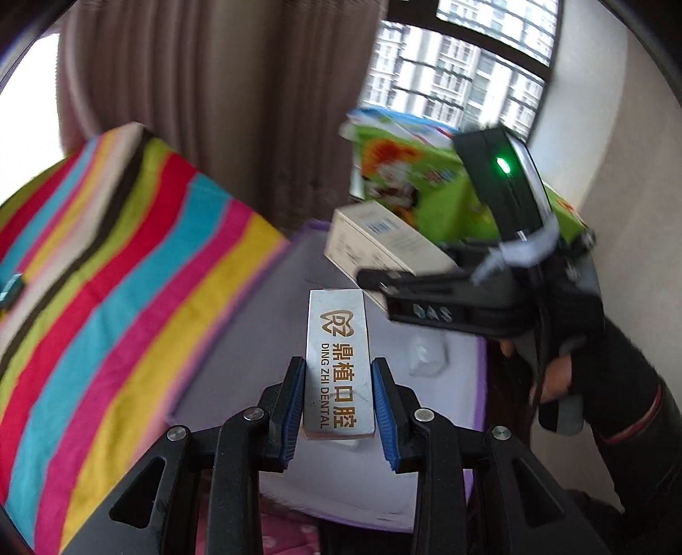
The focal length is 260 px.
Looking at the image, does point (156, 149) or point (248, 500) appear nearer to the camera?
point (248, 500)

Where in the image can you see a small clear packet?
(429, 354)

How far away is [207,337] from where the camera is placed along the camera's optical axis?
217mm

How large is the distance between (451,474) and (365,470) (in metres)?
0.203

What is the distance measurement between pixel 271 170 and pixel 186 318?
80.6 centimetres

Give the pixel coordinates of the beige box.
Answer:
(375, 243)

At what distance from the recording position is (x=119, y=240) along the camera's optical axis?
275mm

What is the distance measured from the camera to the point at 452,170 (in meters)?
0.411

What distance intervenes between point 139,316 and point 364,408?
0.786 feet

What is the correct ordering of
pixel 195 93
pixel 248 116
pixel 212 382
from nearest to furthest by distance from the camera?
pixel 212 382 < pixel 195 93 < pixel 248 116

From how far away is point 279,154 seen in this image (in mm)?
817

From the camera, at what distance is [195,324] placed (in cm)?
21.9

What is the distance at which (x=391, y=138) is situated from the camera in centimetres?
42.8

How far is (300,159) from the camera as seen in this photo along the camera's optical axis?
80.7 centimetres

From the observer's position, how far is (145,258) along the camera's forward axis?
26.3 centimetres

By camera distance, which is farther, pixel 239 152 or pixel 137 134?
pixel 239 152

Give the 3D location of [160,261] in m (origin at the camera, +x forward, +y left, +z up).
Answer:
(0.264, 0.213, 0.035)

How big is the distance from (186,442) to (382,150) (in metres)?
0.508

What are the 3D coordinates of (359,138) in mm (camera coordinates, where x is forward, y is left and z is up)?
(444, -41, 289)
